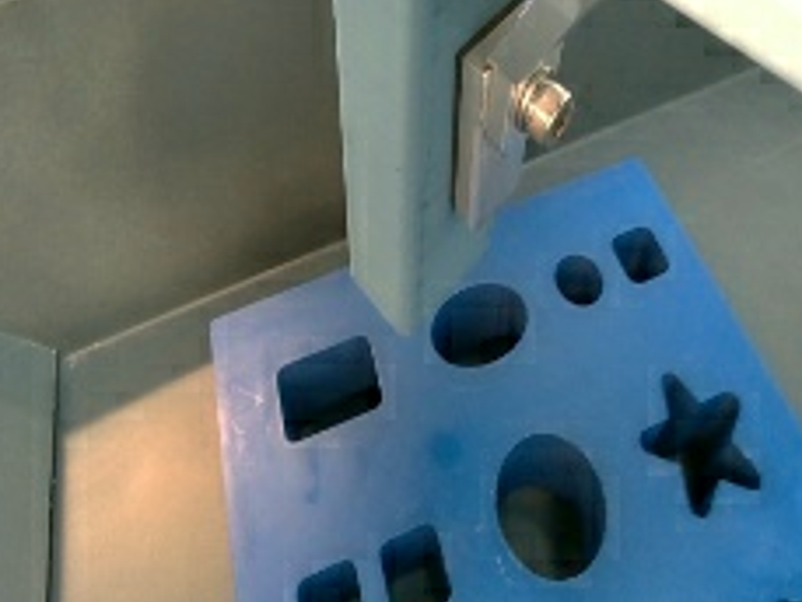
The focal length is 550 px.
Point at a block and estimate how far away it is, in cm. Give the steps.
Pixel: (579, 477)
Opposite edges: (224, 475), (796, 420)
Size in pixels = sqrt((796 - 224)**2 + (475 - 420)**2) = 575 px
Real size ~ 23.4 cm
Distance = focal length * real size / size in pixels = 550 * 23.4 / 575 = 22.4 cm
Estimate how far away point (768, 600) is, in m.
0.193
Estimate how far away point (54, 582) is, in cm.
25.4
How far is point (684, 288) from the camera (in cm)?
25.2
